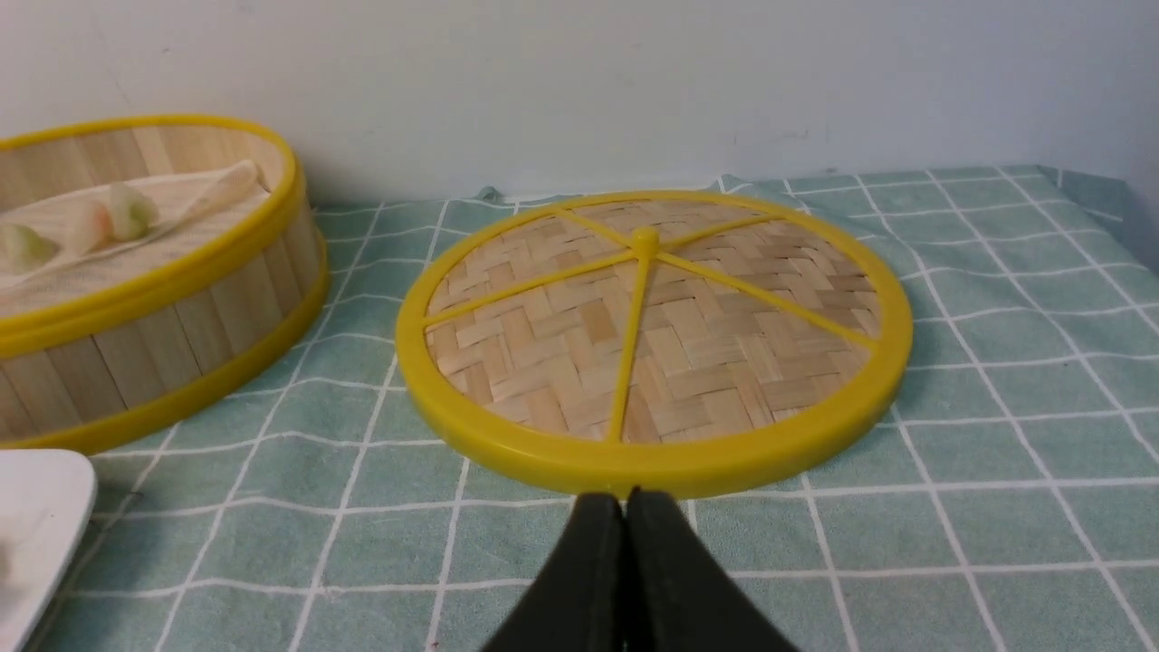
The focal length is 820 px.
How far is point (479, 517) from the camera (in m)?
0.327
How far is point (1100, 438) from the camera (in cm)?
34.1
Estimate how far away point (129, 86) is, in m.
0.534
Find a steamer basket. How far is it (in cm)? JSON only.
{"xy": [142, 331], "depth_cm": 36.3}
